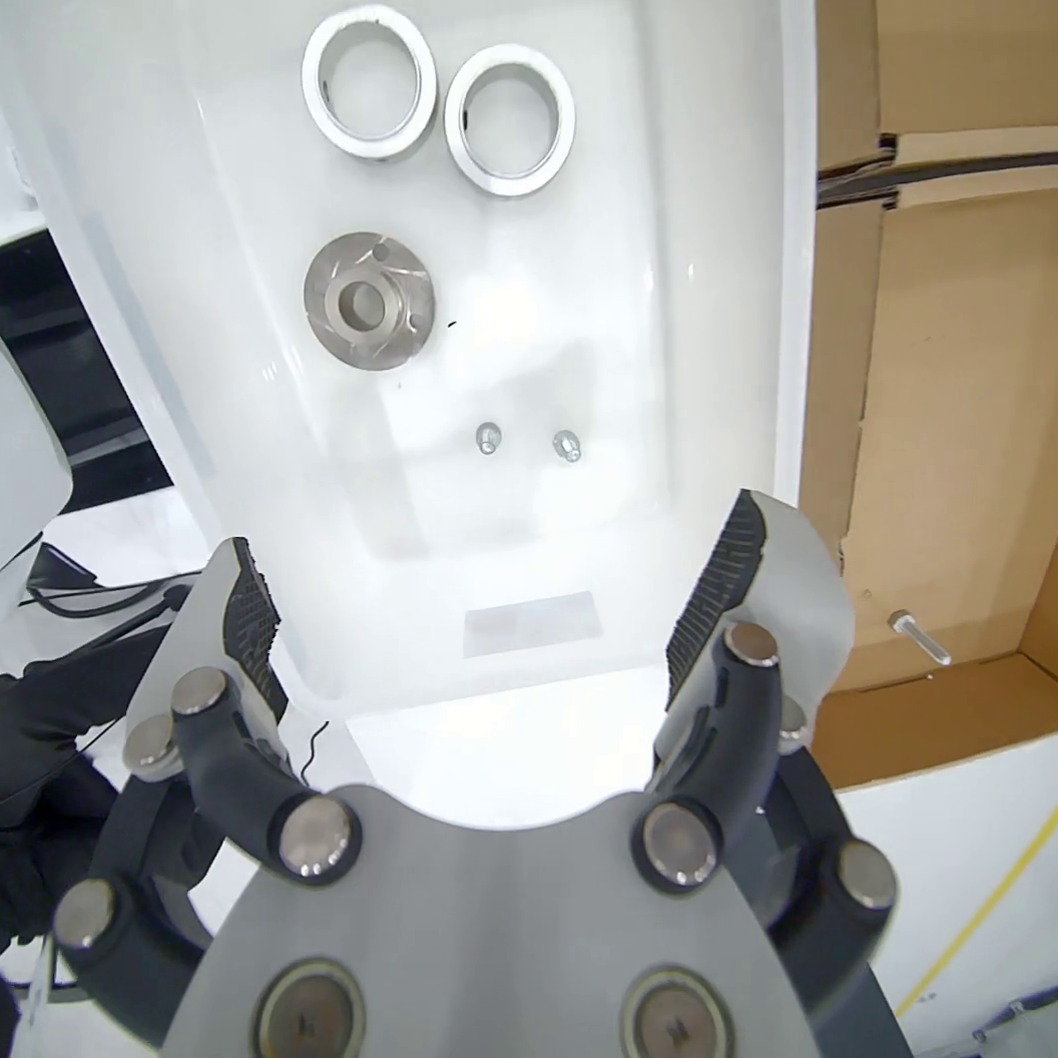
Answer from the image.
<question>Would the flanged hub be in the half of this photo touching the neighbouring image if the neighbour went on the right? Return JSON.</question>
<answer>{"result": "no"}</answer>
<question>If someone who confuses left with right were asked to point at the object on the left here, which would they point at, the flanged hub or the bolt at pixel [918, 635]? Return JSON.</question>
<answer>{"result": "the bolt"}</answer>
